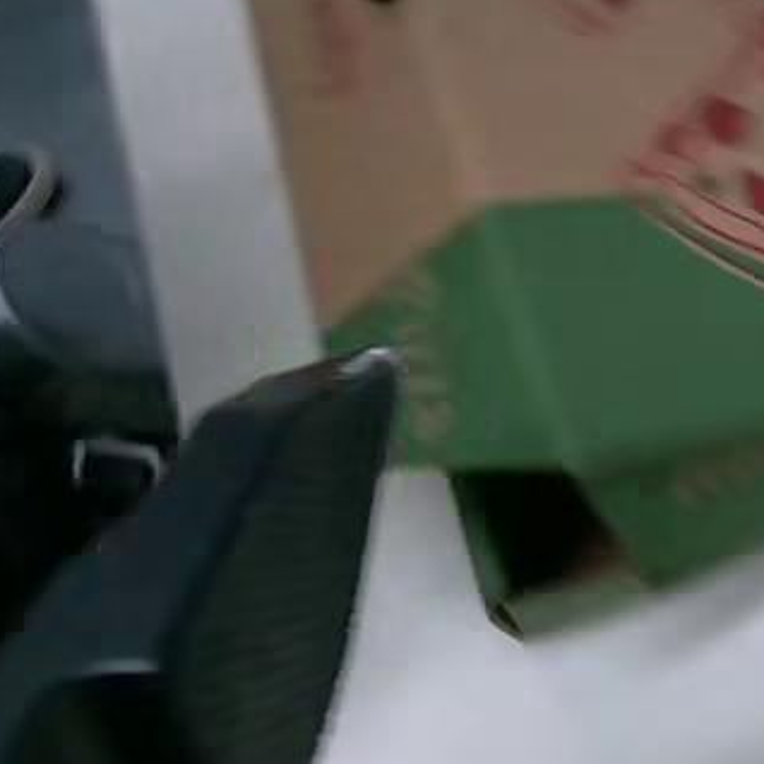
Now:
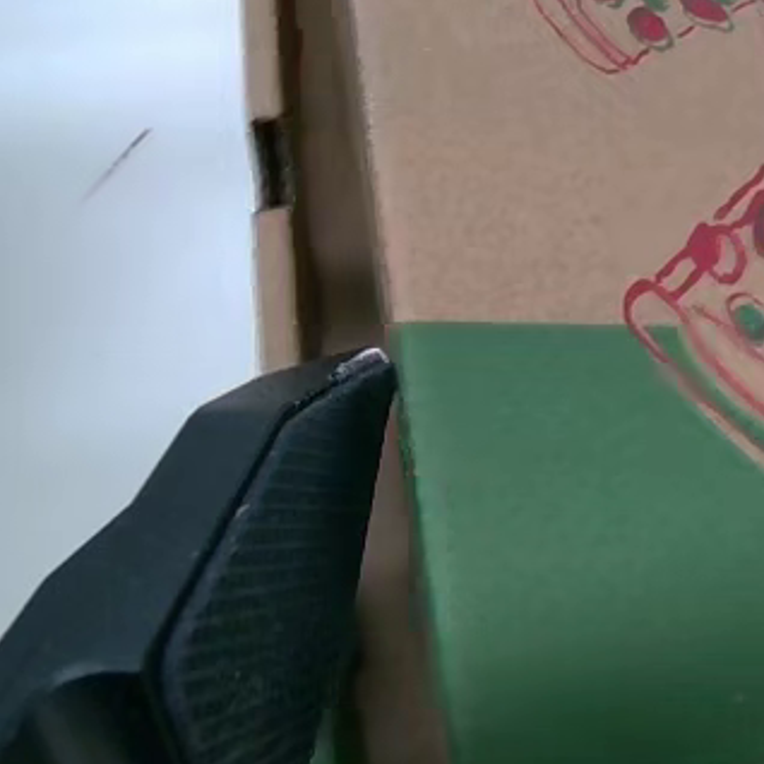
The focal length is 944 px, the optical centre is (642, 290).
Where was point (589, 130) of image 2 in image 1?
[576, 79]
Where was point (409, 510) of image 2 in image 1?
[500, 310]
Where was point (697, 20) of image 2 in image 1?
out of view
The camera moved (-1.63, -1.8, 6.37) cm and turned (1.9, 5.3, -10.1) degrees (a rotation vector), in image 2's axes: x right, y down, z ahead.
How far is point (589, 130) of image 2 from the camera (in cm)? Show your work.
Same point in image 1: (576, 79)
Lens distortion: small
With the camera's turn undone = (576, 79) rotated by (-1.9, -5.3, 10.1) degrees = (524, 94)
Shift in x = 524 − 589 = -65 px
Pixels from centre = 524 − 642 = -118 px
Depth = (focal length × move right − pixels from centre × move ahead) ÷ shift = (944 × (-1.63) − (-118) × 6.37) ÷ (-65) = (-1538.72 − (-751.66)) ÷ (-65) = -787.06 ÷ (-65) = 12.1 cm
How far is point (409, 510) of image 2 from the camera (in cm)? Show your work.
Same point in image 1: (500, 310)
Lens distortion: small
With the camera's turn undone = (500, 310) rotated by (-1.9, -5.3, 10.1) degrees = (405, 308)
Shift in y = 308 − 510 = -202 px
Pixels from centre = 308 − 290 = 18 px
Depth = (focal length × move down − pixels from centre × move ahead) ÷ shift = (944 × (-1.8) − 18 × 6.37) ÷ (-202) = (-1699.2 − 114.66) ÷ (-202) = -1813.86 ÷ (-202) = 9.0 cm
